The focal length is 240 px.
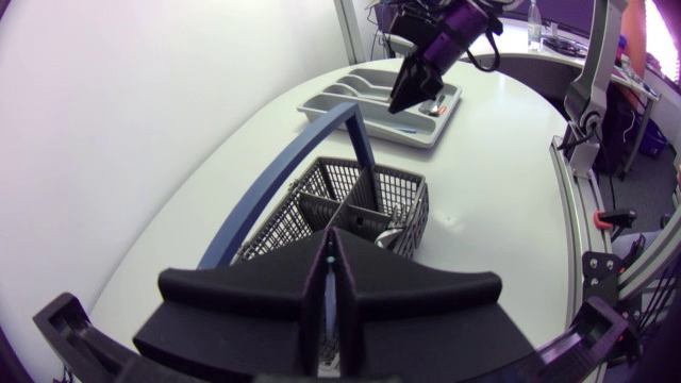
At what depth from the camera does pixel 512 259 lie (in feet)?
0.827

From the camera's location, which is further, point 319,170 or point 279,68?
point 279,68

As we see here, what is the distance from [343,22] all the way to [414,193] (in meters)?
0.857

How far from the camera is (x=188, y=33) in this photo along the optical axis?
52.8cm

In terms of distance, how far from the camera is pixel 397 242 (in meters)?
0.208

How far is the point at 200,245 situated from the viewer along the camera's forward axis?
16.52 inches

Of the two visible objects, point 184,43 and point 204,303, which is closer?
point 204,303

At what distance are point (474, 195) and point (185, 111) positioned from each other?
2.401 ft

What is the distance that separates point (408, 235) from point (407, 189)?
79 millimetres

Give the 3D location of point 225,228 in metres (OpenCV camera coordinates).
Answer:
(-0.066, 0.034, 0.139)

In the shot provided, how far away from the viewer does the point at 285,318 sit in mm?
38

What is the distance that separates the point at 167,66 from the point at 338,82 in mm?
511

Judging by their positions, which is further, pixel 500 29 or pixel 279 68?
pixel 279 68

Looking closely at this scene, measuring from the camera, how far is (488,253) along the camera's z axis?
27.2 centimetres

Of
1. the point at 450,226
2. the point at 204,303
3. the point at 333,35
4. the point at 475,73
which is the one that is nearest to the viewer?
the point at 204,303

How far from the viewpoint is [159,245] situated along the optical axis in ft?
1.460

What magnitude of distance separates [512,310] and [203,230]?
0.556 m

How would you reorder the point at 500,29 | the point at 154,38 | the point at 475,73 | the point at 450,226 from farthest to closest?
the point at 475,73 → the point at 154,38 → the point at 450,226 → the point at 500,29

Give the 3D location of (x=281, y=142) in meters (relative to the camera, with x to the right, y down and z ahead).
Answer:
(-0.128, -0.082, 0.616)

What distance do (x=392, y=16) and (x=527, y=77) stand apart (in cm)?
82.2

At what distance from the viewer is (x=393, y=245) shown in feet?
0.684

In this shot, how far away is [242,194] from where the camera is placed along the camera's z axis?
1.653 ft

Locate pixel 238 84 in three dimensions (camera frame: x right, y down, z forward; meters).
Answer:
(-0.313, -0.304, 0.742)
